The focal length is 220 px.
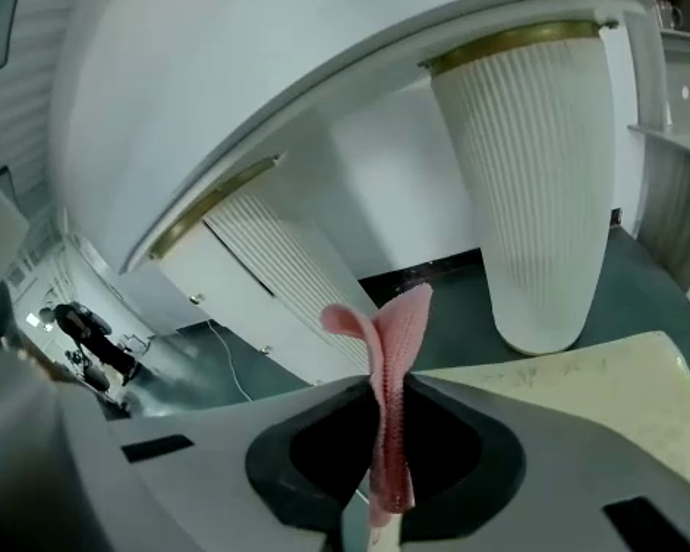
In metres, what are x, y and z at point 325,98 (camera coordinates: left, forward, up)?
(0.028, 0.198, 0.187)

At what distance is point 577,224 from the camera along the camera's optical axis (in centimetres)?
21.3

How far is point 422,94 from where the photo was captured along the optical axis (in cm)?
50.8

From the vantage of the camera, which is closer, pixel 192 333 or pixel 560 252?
pixel 560 252

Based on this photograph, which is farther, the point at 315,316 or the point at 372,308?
the point at 372,308

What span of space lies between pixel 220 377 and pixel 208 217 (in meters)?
1.322

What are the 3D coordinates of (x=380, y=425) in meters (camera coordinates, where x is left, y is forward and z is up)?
(-0.013, 0.087, -0.066)

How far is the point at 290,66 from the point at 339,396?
10.42 inches

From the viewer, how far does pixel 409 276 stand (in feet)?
3.301

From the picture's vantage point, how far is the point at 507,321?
1.585ft

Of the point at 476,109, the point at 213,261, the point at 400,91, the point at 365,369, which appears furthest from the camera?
the point at 365,369

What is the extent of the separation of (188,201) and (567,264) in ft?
2.058

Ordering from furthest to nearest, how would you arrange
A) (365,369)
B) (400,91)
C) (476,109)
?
(365,369), (400,91), (476,109)

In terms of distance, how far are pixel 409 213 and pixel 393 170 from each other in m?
0.176

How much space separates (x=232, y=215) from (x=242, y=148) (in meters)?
0.211

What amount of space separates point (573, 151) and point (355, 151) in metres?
0.645

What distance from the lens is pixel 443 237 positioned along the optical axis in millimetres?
821

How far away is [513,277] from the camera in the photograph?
1.192 feet

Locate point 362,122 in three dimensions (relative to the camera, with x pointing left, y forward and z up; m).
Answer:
(-0.040, 0.614, 0.490)

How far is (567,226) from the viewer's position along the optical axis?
0.730ft

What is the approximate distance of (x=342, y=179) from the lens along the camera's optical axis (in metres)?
0.769

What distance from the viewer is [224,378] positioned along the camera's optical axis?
4.249ft

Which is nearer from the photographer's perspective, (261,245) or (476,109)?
(476,109)
